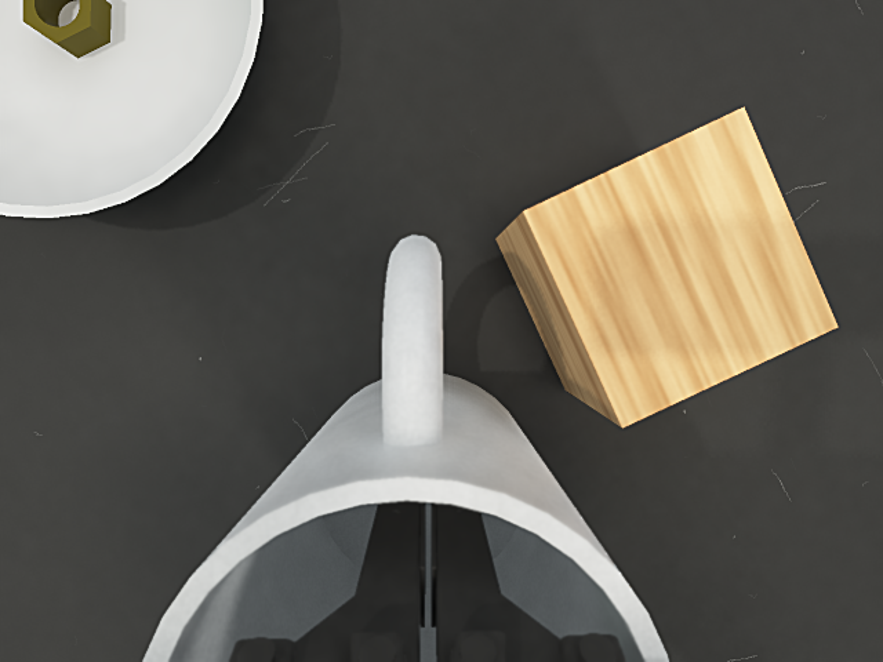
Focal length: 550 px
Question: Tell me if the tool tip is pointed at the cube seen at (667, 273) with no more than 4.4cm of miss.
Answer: no

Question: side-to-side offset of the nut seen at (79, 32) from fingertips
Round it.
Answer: Approximately 4in left.

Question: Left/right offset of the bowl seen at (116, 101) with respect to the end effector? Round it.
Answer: That's 4in left.

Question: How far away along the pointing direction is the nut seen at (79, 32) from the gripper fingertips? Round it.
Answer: About 4in along the axis.

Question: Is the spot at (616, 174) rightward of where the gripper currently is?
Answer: yes

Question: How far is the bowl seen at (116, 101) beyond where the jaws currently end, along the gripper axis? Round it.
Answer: Approx. 4in.

